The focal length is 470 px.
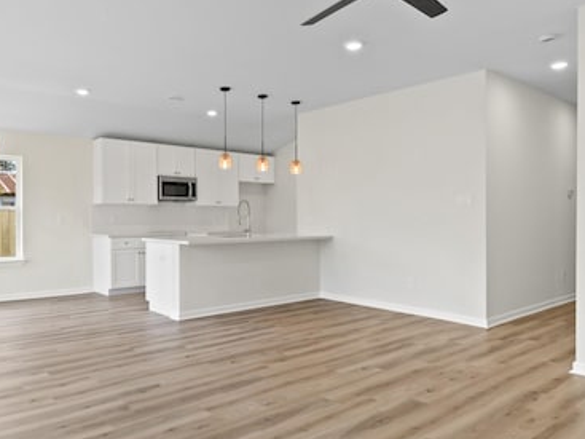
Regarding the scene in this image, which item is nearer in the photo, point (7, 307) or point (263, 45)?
point (263, 45)

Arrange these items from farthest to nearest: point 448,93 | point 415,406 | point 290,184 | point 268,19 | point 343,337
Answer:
point 290,184 → point 448,93 → point 343,337 → point 268,19 → point 415,406

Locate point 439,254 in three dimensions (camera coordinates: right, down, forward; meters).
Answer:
(1.57, 0.40, 5.48)

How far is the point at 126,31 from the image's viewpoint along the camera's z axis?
3642 millimetres

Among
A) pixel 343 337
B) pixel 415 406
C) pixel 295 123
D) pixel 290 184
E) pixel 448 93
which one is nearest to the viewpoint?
pixel 415 406

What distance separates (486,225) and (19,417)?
14.8 feet

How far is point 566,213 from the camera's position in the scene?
21.2 ft

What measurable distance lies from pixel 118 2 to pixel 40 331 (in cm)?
322

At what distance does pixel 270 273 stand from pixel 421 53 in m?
3.02

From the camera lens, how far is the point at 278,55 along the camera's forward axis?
14.6ft

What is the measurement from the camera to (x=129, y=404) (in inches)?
108

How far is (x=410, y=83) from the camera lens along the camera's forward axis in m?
5.57

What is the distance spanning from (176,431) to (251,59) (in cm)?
338

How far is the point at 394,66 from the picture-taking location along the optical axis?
496cm

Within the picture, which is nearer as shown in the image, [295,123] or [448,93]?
[448,93]

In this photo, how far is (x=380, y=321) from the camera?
205 inches

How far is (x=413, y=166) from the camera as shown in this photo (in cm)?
569

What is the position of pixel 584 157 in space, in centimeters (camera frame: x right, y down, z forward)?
(207, -44, 379)

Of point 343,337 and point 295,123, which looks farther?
point 295,123

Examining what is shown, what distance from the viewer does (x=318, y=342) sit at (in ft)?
14.2

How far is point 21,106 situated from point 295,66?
11.3ft

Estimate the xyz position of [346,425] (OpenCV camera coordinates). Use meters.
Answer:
(0.28, 1.13, 2.63)

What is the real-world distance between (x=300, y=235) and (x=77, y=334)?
3.23 meters
